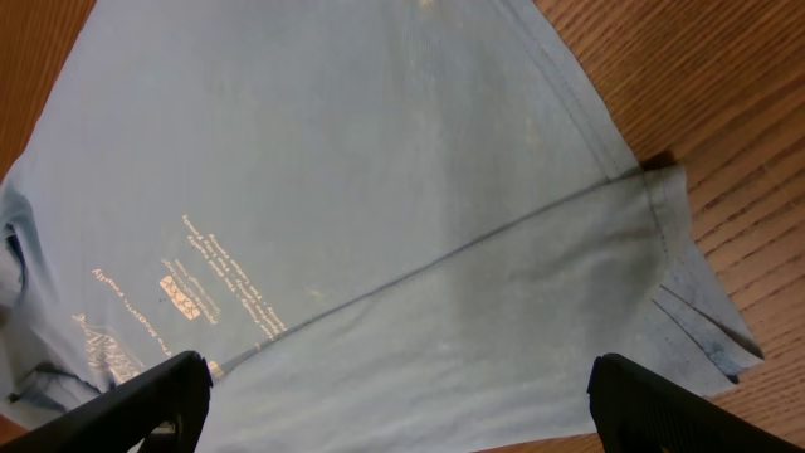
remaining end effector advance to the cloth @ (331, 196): 162 mm
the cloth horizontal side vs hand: left
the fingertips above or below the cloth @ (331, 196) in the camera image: below
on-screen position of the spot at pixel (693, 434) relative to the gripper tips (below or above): below
